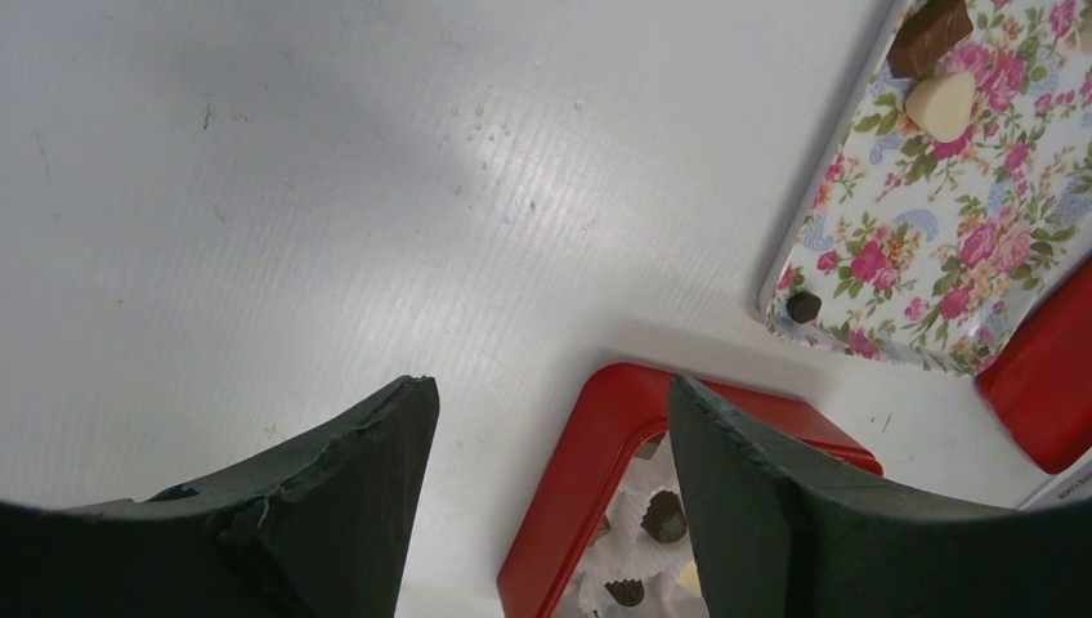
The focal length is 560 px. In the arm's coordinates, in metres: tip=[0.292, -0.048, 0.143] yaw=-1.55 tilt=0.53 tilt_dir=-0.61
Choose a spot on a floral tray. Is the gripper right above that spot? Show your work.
Floral tray: at (941, 237)
Going straight down, the gripper lands at: (462, 239)
Error right in the picture ≈ 0.290 m
Error up in the picture ≈ -0.025 m
Picture right, in the arm's axes = (cos(yaw), sin(yaw)) = (cos(-1.55), sin(-1.55)) = (0.021, -1.000)
Picture up, in the arm's axes = (-sin(yaw), cos(yaw)) = (1.000, 0.021)
Move = error right × picture right + error up × picture up = 0.290 × (0.021, -1.000) + (-0.025) × (1.000, 0.021) = (-0.019, -0.291) m
Target = tip + move = (0.292, -0.048) + (-0.019, -0.291) = (0.273, -0.339) m
Distance to move = √((-0.019)² + (-0.291)²) = 0.292 m
Lined up (within 0.02 m)? 0.292 ≥ 0.02, so no
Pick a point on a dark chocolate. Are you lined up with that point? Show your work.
Dark chocolate: at (938, 26)
Going straight down, the gripper lands at: (462, 239)
Error right in the picture ≈ 0.230 m
Error up in the picture ≈ 0.089 m
Picture right, in the arm's axes = (cos(yaw), sin(yaw)) = (cos(-1.55), sin(-1.55)) = (0.021, -1.000)
Picture up, in the arm's axes = (-sin(yaw), cos(yaw)) = (1.000, 0.021)
Move = error right × picture right + error up × picture up = 0.230 × (0.021, -1.000) + 0.089 × (1.000, 0.021) = (0.094, -0.228) m
Target = tip + move = (0.292, -0.048) + (0.094, -0.228) = (0.386, -0.276) m
Distance to move = √(0.094² + (-0.228)²) = 0.247 m
Lined up (within 0.02 m)? 0.247 ≥ 0.02, so no
